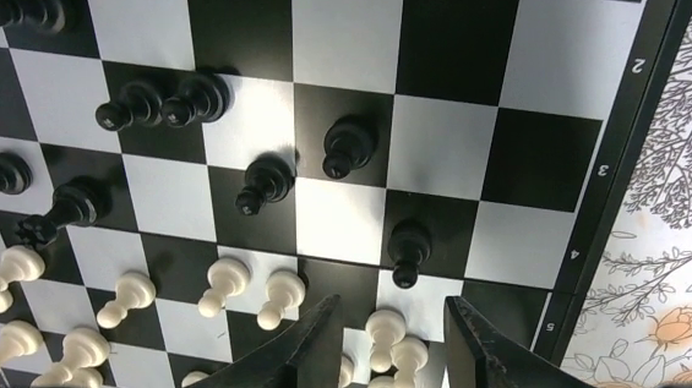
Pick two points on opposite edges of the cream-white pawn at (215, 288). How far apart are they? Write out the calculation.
Actual span ≈ 2.3 cm
Edges: (197, 304), (243, 264)
Apparent span = √((243 - 197)² + (304 - 264)²) = 61 px
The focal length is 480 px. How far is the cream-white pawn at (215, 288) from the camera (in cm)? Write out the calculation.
Distance from the camera = focal length · actual span / apparent span = 480 · 2.3 / 61 = 18.1 cm
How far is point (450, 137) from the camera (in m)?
0.15
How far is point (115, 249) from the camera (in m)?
0.19
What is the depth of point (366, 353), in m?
0.20
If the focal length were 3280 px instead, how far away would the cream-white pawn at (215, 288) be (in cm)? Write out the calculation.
Distance from the camera = focal length · actual span / apparent span = 3280 · 2.3 / 61 = 123.7 cm
